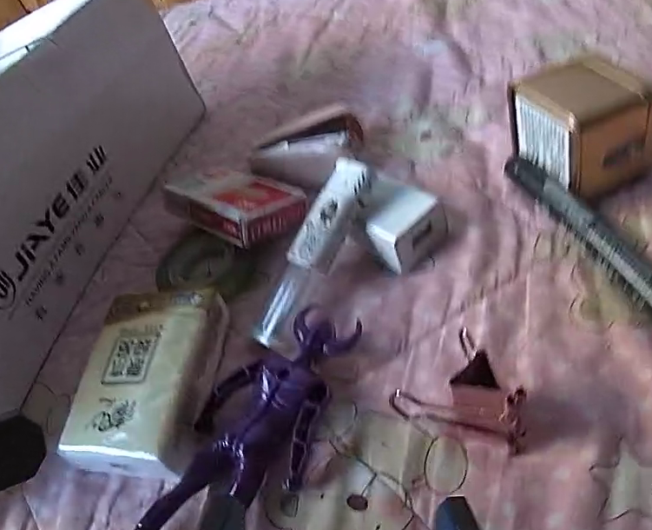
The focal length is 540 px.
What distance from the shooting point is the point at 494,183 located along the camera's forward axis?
0.232 m

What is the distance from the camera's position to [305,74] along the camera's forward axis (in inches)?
14.08

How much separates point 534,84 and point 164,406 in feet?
0.632

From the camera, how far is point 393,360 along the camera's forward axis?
0.611 ft

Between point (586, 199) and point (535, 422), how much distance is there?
10.3 cm

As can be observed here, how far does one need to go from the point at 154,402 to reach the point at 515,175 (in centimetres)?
17.4

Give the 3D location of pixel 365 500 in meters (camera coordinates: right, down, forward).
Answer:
(0.012, 0.073, 0.155)

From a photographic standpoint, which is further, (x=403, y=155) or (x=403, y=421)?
(x=403, y=155)

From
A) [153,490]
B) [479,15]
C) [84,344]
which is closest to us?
[153,490]

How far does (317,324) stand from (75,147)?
174mm

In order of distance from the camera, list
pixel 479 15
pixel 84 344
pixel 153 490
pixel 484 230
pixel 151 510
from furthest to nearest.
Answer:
pixel 479 15, pixel 84 344, pixel 484 230, pixel 153 490, pixel 151 510

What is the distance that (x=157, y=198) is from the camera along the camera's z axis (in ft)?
1.016

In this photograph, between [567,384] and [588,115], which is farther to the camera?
[588,115]

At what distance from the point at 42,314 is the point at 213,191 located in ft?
0.351

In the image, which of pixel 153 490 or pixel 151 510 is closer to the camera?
pixel 151 510

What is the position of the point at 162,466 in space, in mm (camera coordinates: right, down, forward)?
(-55, 65, 164)

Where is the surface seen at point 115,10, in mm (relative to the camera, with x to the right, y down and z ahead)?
(-123, -158, 279)

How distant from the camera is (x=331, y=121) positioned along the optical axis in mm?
268

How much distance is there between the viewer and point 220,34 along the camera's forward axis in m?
0.479

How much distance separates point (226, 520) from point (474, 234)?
0.508 ft

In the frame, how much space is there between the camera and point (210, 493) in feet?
0.555

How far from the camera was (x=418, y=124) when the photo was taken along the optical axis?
0.279m

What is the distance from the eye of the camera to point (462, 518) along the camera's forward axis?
0.101 m
